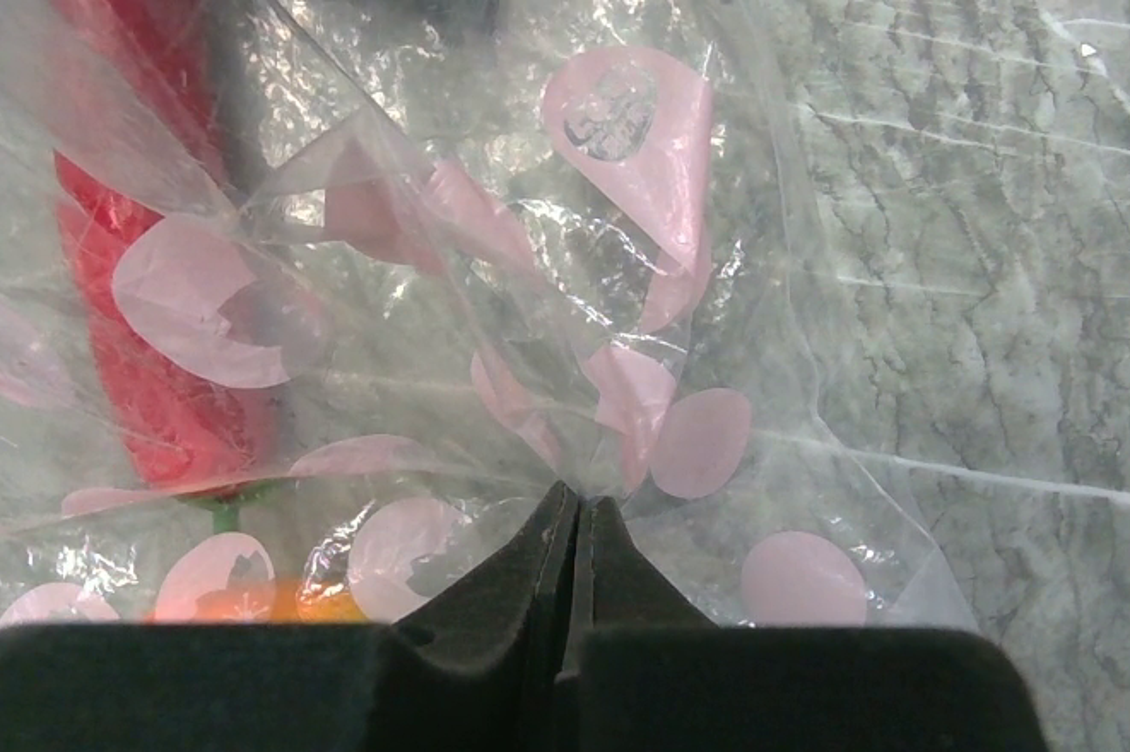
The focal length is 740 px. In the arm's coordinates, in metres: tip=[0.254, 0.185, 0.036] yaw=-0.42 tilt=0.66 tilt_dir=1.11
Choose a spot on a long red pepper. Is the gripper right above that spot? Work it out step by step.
Long red pepper: at (199, 426)
Where the gripper would land: (580, 466)
Offset right in the picture ≈ -0.085 m
Offset up in the picture ≈ 0.011 m
Picture right, in the arm's axes = (cos(yaw), sin(yaw)) = (cos(-0.42), sin(-0.42)) = (0.913, -0.408)
Picture up, in the arm's axes = (-sin(yaw), cos(yaw)) = (0.408, 0.913)
Move = offset right * picture right + offset up * picture up = -0.085 * (0.913, -0.408) + 0.011 * (0.408, 0.913) = (-0.073, 0.045) m
New position = tip + move = (0.254, 0.185) + (-0.073, 0.045) = (0.181, 0.230) m
Length of the move = sqrt((-0.073)^2 + 0.045^2) = 0.086 m
Lined up (within 0.02 m)? 0.086 >= 0.02, so no
